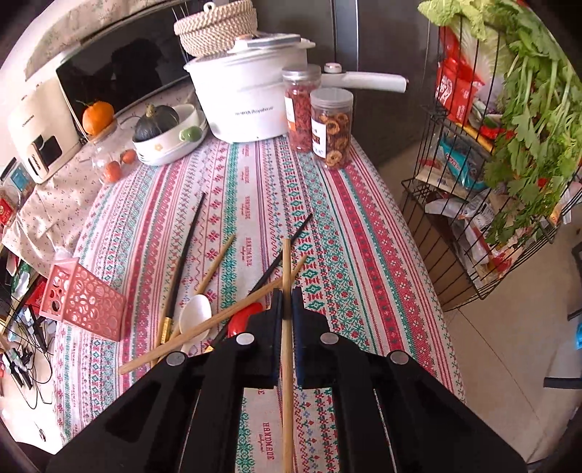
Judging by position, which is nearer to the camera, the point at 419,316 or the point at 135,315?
the point at 419,316

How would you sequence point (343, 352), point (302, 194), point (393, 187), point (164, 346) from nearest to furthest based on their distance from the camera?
point (343, 352) → point (164, 346) → point (302, 194) → point (393, 187)

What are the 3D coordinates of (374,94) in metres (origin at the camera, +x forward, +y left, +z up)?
(0.485, -0.241, 0.399)

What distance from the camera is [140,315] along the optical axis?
23.1cm

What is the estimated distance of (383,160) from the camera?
0.742 metres

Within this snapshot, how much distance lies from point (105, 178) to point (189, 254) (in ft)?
1.256

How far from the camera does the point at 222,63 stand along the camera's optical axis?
0.246 metres

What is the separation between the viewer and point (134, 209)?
339mm

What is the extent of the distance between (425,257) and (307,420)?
43.7cm

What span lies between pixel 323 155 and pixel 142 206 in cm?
32.2

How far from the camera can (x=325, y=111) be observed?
0.828 feet

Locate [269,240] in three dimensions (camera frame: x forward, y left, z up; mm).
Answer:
(274, 22, 0)

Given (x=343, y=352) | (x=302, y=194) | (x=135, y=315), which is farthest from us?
(x=302, y=194)

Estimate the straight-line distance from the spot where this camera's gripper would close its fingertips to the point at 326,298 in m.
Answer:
0.107

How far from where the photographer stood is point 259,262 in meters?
0.259

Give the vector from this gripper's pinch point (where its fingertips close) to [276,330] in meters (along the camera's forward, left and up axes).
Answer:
(-0.042, 0.005, 0.000)

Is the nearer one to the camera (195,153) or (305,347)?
(305,347)

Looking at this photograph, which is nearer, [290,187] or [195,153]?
[290,187]

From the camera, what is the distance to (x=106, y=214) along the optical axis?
34.5 cm

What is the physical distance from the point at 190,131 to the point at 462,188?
18.57 inches

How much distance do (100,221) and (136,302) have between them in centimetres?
23.2

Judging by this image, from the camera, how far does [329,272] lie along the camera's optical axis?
0.242 meters

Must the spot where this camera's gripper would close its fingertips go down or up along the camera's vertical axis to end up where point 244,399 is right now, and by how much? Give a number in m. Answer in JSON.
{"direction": "down", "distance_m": 0.116}

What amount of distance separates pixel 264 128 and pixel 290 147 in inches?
2.30

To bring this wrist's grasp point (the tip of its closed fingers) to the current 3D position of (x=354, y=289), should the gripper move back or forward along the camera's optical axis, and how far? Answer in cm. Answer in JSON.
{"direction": "forward", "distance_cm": 9.7}

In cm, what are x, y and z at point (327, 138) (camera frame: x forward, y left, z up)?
(28.7, -5.7, 14.2)

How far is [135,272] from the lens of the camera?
269 millimetres
